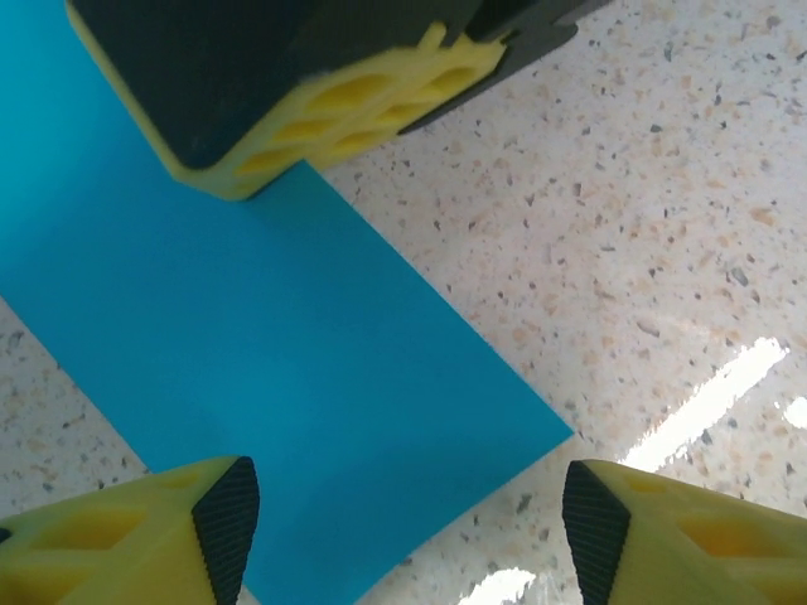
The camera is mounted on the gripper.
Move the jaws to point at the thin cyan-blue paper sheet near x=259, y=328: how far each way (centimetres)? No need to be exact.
4 centimeters left and 1 centimeter up.
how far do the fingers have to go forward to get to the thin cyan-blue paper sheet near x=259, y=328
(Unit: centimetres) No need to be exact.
Around 5 centimeters forward.
